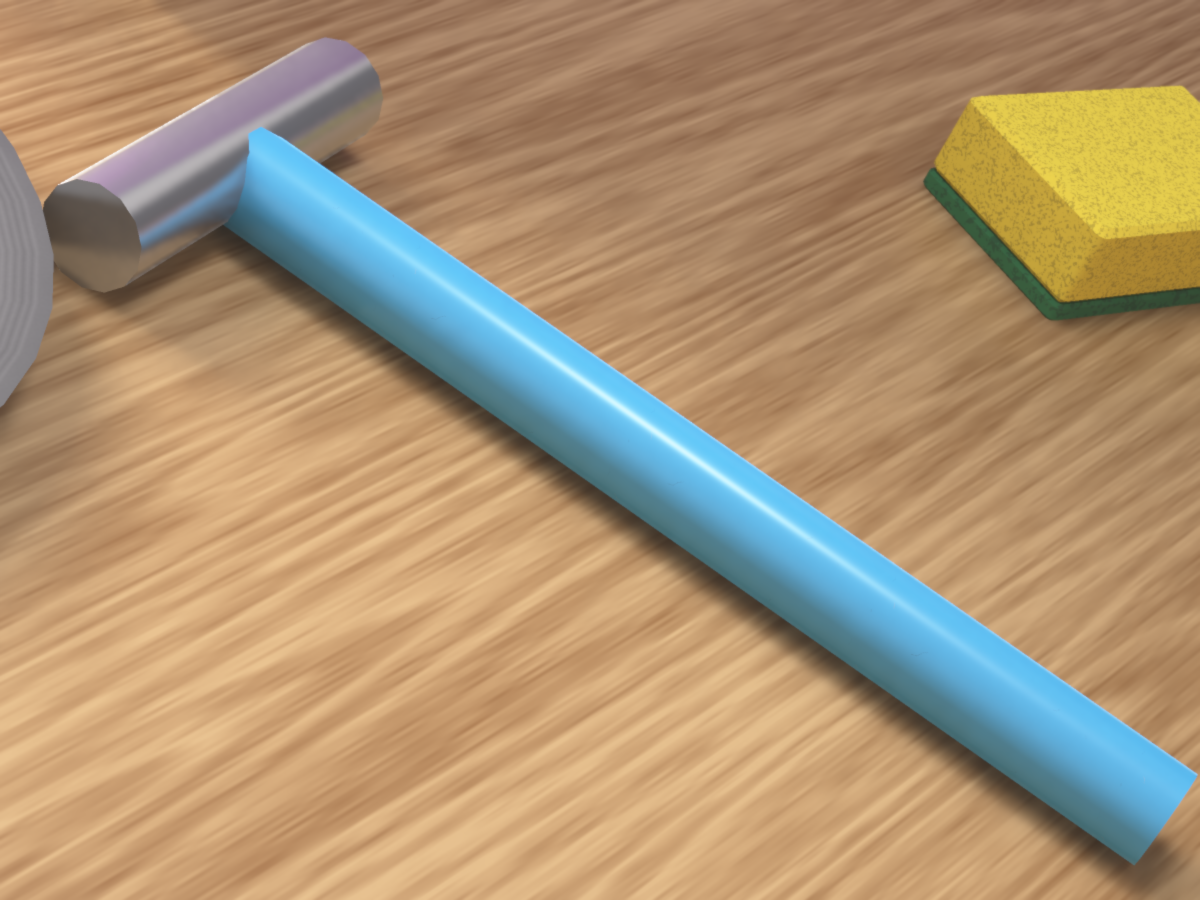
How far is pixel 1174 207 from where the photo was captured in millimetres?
942

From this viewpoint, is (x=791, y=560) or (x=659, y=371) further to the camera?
(x=659, y=371)

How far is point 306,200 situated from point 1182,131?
1.017 ft

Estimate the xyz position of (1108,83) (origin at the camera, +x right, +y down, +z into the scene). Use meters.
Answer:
(0.160, -0.115, 1.062)

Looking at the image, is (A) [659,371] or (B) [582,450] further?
(A) [659,371]

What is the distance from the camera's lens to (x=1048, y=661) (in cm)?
80.9

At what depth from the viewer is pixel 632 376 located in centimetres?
82.8

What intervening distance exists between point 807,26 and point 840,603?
0.30 m

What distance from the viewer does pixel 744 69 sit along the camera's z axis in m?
0.97

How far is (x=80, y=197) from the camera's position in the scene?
0.75 m

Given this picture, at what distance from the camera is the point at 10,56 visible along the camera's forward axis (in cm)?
82.2

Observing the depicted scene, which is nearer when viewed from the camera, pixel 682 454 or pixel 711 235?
pixel 682 454

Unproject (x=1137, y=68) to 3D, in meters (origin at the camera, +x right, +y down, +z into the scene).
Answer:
(0.172, -0.122, 1.080)

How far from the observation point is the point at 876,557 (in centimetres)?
76.6

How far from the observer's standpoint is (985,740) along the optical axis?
0.76 meters

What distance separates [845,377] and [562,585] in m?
0.14
